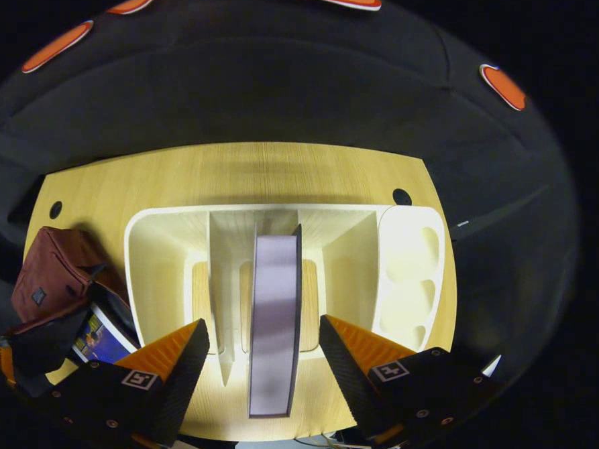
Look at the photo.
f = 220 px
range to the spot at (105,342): 199 millimeters.
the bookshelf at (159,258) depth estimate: 223 millimeters.
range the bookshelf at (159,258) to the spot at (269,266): 181 millimeters.
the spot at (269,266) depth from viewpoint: 130 millimeters.
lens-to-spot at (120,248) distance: 298 millimeters.
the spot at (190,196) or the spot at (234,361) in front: The spot at (234,361).
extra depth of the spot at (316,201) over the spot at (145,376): 371 millimeters.
